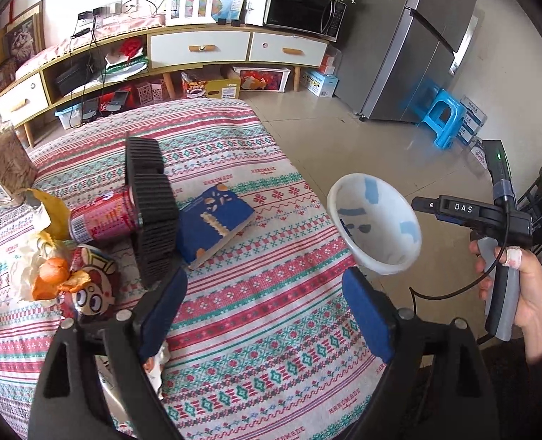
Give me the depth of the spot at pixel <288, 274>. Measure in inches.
9.2 inches

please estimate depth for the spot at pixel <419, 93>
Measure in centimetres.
112.7 centimetres

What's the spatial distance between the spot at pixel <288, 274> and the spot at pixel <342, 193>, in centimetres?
21.1 centimetres

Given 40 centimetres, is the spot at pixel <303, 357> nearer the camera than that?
yes

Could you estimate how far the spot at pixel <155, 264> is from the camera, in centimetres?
16.6 centimetres

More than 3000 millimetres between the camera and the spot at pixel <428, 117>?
no

